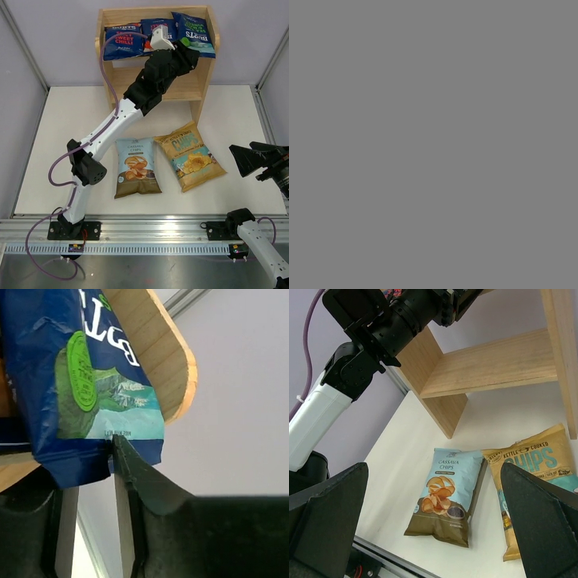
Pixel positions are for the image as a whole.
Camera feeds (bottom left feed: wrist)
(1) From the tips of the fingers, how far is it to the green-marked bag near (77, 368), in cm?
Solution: About 5.3 centimetres from the green-marked bag near (77, 368).
